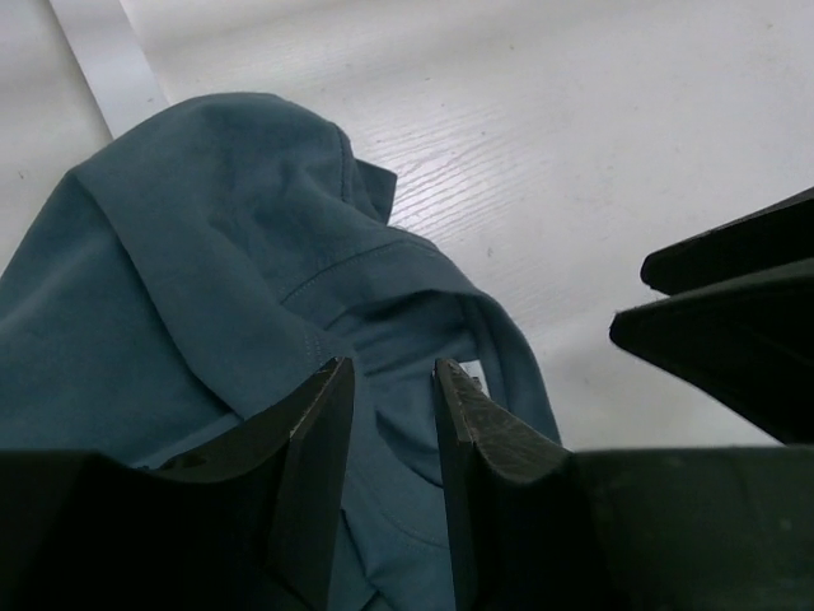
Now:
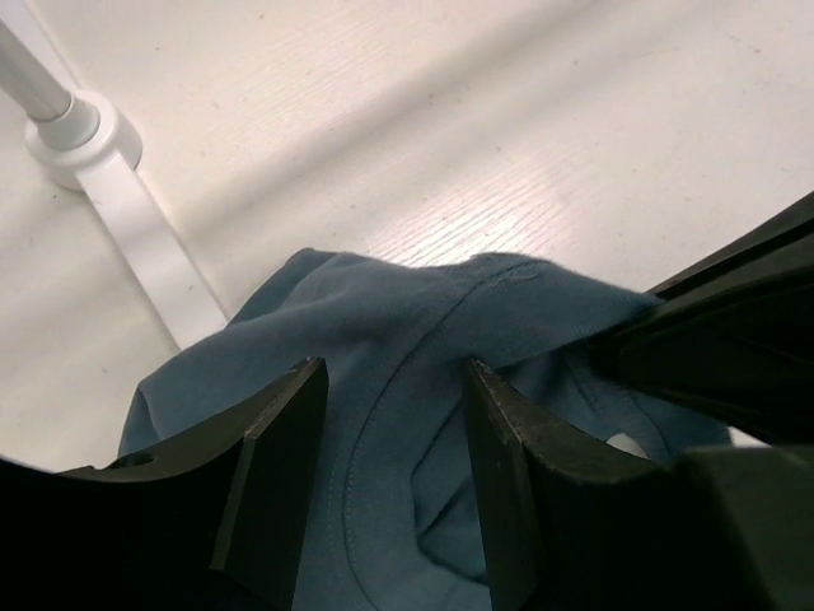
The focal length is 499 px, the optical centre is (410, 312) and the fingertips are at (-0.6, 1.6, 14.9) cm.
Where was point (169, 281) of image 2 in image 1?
[124, 84]
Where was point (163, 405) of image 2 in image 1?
[119, 210]
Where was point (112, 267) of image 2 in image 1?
[47, 54]
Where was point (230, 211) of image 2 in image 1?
[206, 31]
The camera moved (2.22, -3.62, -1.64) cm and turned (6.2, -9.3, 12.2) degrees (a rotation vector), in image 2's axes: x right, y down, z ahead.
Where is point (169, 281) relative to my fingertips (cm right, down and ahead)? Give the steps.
In image 1: (124, 84)
Lens distortion: small
With the camera's turn undone = (124, 84) rotated by (-6.2, 9.3, -12.2) degrees = (200, 210)
Parallax in y = 210 − 281 = -71 px
Pixels from centre = 210 − 312 = -102 px
Depth = (focal length × move down − pixels from centre × move ahead) / parallax = (499 × (-3.62) − (-102) × (-1.64)) / (-71) = (-1806.38 − 167.28) / (-71) = -1973.66 / (-71) = 27.8 cm
Right of the camera = (x − centre x) × depth / focal length = (169 − 410) × 27.8 / 499 = -13.4 cm
Down from the camera = (y − centre y) × depth / focal length = (281 − 312) × 27.8 / 499 = -1.7 cm
From the fingertips = (right, down, depth) − fingertips = (-13.4, -1.7, 27.8) − (-0.6, 1.6, 14.9) = (-12.8, -3.3, 12.9) cm
Would closing now pinch that exact spot? no
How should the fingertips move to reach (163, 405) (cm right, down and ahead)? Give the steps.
In image 1: (119, 210)
Lens distortion: small
With the camera's turn undone = (119, 210) rotated by (-6.2, 9.3, -12.2) degrees = (213, 320)
Parallax in y = 320 − 405 = -85 px
Pixels from centre = 320 − 312 = 8 px
Depth = (focal length × move down − pixels from centre × move ahead) / parallax = (499 × (-3.62) − 8 × (-1.64)) / (-85) = (-1806.38 − (-13.12)) / (-85) = -1793.26 / (-85) = 21.1 cm
Right of the camera = (x − centre x) × depth / focal length = (163 − 410) × 21.1 / 499 = -10.4 cm
Down from the camera = (y − centre y) × depth / focal length = (405 − 312) × 21.1 / 499 = 3.9 cm
From the fingertips = (right, down, depth) − fingertips = (-10.4, 3.9, 21.1) − (-0.6, 1.6, 14.9) = (-9.8, 2.3, 6.2) cm
Would closing now pinch that exact spot? no
